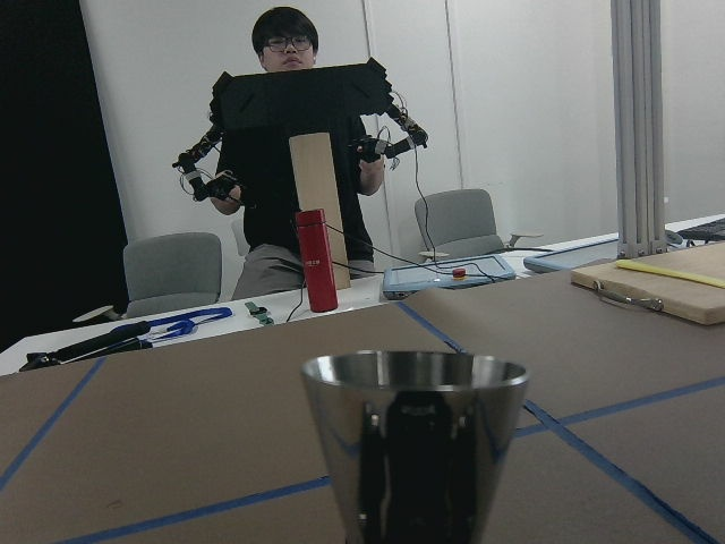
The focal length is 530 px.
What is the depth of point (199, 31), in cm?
236.3
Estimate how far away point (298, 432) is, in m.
0.42
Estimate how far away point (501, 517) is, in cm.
29.0
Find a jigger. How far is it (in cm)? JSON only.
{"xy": [416, 425], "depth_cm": 18.9}
